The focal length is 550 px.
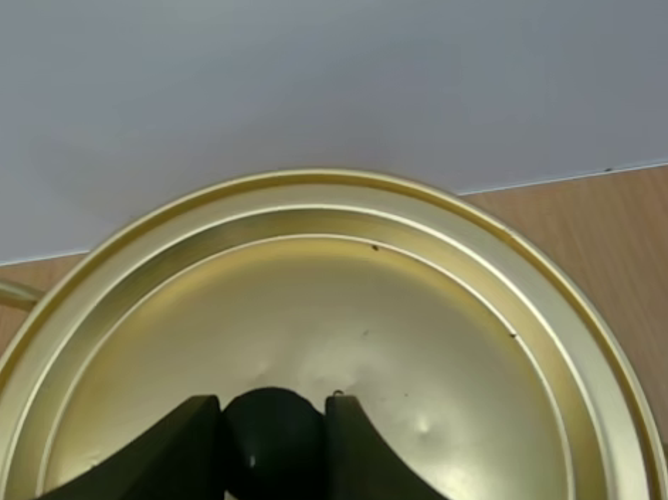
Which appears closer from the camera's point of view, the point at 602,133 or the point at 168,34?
the point at 168,34

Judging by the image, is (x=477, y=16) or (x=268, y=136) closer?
(x=477, y=16)

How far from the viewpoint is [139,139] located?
205 millimetres

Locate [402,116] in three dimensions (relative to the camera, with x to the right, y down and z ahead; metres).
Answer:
(0.025, -0.050, 0.210)

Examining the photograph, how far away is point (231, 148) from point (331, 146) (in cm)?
3.9

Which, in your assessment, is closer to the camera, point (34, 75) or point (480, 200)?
point (34, 75)

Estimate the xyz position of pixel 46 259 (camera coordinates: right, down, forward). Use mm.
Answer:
(-137, 5, 261)

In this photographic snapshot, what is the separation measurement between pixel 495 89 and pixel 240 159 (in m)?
0.10

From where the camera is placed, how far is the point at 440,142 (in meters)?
0.23

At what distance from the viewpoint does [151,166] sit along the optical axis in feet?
0.72

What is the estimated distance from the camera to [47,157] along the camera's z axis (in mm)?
208

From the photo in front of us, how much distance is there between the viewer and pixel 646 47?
0.19 metres

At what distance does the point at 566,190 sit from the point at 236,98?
0.460 feet

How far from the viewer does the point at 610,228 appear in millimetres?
223

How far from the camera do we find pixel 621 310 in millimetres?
206

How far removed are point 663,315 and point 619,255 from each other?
28 mm

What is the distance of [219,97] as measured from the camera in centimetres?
19.0

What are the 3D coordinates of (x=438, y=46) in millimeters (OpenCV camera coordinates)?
(34, -66, 181)

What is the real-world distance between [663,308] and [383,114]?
0.419ft

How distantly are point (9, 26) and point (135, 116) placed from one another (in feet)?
0.15

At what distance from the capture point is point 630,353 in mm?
198
